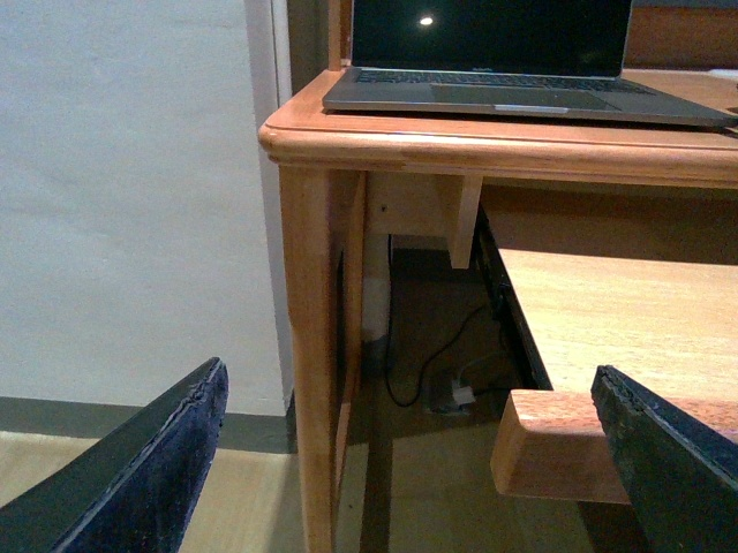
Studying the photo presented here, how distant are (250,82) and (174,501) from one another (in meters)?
0.574

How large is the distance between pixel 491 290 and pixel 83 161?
587 millimetres

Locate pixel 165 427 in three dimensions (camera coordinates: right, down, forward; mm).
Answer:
(-33, 24, 75)

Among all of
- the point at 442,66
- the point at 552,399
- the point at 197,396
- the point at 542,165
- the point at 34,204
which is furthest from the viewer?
the point at 34,204

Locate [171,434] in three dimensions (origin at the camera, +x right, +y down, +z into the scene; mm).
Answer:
(-33, 25, 76)

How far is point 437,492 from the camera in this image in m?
0.848

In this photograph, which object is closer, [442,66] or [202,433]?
[202,433]

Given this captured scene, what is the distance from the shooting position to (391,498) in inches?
32.97

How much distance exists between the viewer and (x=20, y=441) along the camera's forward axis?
0.894 meters

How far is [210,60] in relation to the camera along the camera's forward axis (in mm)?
553

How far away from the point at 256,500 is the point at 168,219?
0.524 m

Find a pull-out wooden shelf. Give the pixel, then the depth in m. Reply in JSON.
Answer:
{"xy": [623, 333], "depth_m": 0.253}

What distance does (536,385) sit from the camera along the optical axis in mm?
224

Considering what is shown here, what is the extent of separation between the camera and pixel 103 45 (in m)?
0.544

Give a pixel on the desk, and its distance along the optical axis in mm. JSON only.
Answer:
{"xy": [315, 300], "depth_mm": 383}

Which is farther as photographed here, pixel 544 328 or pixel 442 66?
pixel 442 66

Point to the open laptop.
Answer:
(507, 81)

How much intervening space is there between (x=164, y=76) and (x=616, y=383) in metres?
0.620

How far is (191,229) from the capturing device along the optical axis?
2.185 ft

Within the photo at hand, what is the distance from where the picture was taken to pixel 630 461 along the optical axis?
8.9cm
